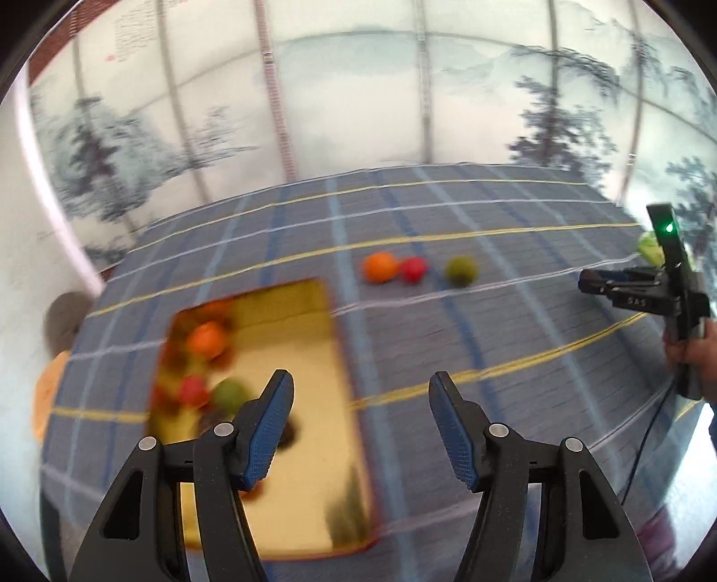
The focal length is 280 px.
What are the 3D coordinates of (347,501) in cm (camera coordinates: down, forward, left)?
(14.7, 16.5, 0.8)

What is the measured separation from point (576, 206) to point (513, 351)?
0.479 m

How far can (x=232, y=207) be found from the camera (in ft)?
1.820

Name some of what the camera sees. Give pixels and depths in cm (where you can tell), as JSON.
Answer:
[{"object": "red fruit", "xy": [412, 268], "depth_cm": 30.5}, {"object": "orange fruit", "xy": [380, 267], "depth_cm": 30.9}, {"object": "green fruit", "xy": [460, 270], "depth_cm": 29.1}, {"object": "orange cushion", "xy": [47, 399]}]

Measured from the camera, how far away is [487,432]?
7.1 cm

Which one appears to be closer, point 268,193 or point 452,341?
point 452,341

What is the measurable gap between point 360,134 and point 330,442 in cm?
92.2

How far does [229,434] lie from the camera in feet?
0.229

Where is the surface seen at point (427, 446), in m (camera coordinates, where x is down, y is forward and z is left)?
(0.112, 0.190, -0.053)

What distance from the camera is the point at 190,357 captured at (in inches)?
10.34

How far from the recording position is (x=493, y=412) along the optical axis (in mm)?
200

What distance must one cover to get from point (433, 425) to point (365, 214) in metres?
0.355

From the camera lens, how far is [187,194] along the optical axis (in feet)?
3.301

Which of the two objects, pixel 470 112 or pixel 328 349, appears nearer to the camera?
pixel 328 349

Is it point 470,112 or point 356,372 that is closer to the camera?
point 356,372

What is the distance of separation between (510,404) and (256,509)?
0.750ft

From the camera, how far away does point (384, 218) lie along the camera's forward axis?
0.433 meters

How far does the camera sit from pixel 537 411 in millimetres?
192
